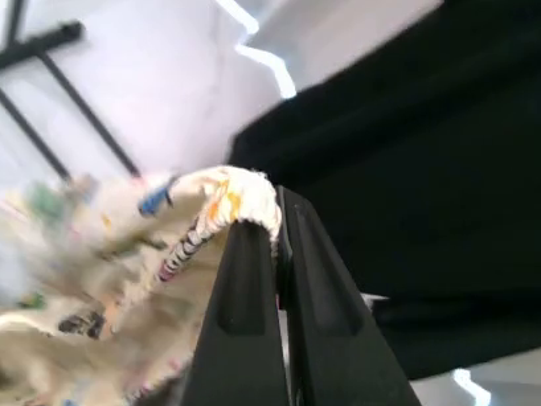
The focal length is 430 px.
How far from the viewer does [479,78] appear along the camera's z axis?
430mm

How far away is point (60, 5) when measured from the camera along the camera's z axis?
101.6 cm

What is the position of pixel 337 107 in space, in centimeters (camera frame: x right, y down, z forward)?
(8.8, -12.6, 58.0)

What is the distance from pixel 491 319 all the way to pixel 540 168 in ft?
0.439

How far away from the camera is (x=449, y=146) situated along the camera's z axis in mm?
442

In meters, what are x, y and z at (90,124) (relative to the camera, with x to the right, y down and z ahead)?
(-0.425, -0.185, 0.985)

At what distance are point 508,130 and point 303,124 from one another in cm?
28.6

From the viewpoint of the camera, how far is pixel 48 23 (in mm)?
985

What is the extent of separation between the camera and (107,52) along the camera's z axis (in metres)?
1.066

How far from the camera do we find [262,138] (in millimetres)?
698

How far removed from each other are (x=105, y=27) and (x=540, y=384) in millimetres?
1673

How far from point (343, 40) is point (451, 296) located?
93.4cm

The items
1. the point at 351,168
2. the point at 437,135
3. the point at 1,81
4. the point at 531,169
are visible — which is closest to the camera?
the point at 531,169

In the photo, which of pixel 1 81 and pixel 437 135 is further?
pixel 1 81

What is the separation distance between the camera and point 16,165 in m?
0.862

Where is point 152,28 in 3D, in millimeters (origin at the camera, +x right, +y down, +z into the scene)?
(-325, -482, 1167)

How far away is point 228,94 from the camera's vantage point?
126.3cm

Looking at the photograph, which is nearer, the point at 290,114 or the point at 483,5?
the point at 483,5

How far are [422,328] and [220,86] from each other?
0.995 metres

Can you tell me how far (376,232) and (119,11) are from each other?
98.1 centimetres

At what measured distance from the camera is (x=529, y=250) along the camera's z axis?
37.0 centimetres

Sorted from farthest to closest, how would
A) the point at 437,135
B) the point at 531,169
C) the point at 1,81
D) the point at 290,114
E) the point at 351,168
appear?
the point at 1,81
the point at 290,114
the point at 351,168
the point at 437,135
the point at 531,169

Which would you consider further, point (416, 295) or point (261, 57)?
point (261, 57)
